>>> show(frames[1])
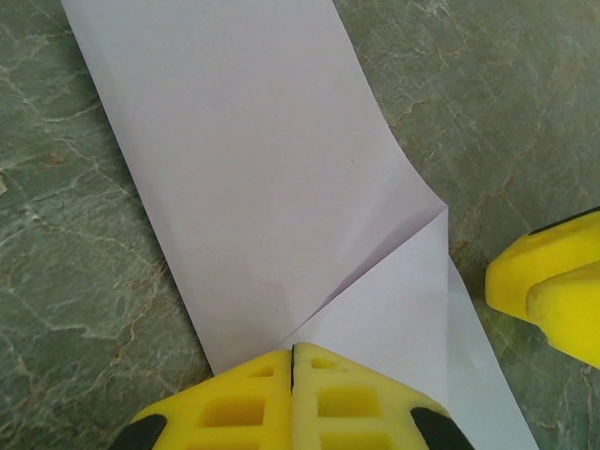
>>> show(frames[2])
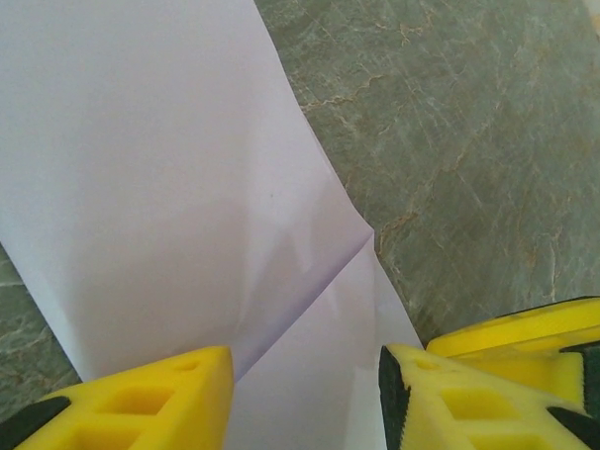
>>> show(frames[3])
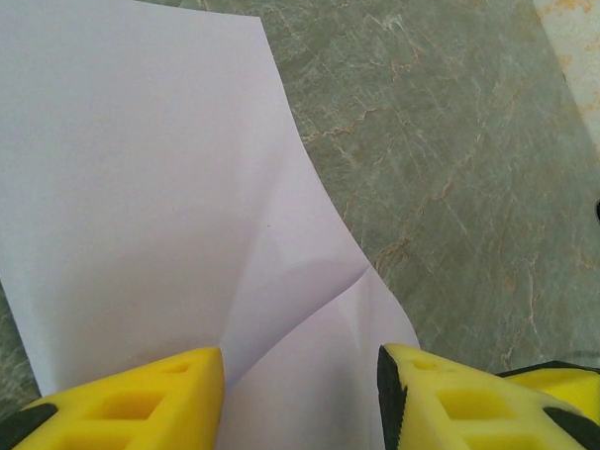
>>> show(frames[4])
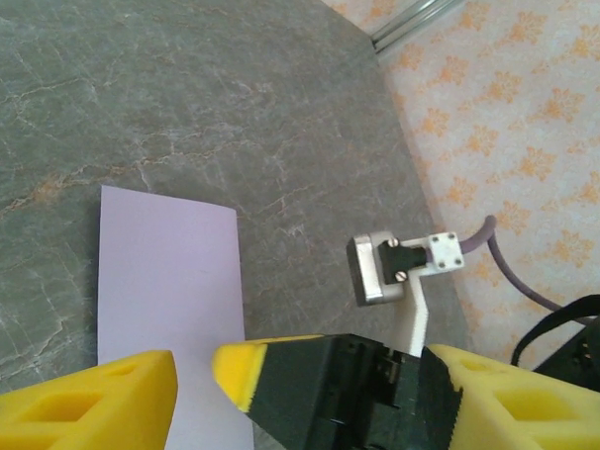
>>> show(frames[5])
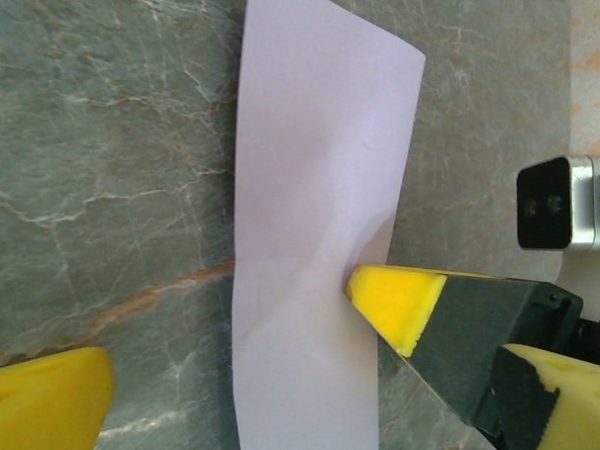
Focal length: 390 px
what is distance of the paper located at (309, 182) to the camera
Around 15.6 cm.
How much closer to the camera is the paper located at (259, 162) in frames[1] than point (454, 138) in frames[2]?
8.7 cm.
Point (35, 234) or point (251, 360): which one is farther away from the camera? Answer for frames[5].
Point (251, 360).
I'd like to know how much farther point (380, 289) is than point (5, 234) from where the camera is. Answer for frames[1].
Around 4.5 cm.
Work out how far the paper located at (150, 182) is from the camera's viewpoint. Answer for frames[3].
Around 10.5 cm.
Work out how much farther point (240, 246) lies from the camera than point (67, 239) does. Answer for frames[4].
Around 9.4 cm.
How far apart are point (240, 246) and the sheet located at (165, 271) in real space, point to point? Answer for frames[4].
Around 7.5 cm.
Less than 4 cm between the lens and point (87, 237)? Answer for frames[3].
No.
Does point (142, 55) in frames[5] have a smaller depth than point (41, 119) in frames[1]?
No.
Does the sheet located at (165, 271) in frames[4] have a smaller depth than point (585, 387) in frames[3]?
No.
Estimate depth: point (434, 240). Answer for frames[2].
Around 16.7 cm.
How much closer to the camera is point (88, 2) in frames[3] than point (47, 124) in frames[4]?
11.7 cm.
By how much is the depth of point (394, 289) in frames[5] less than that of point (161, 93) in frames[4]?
14.3 cm.
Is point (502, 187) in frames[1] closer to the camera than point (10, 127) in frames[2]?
No.
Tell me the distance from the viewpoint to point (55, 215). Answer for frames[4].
Around 21.2 cm.
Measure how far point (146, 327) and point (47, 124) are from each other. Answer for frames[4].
Around 13.3 cm.
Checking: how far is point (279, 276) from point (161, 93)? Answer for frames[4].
Around 17.4 cm.
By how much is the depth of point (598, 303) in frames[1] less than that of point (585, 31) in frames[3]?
40.5 cm.
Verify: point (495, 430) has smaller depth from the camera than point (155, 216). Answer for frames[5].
No.
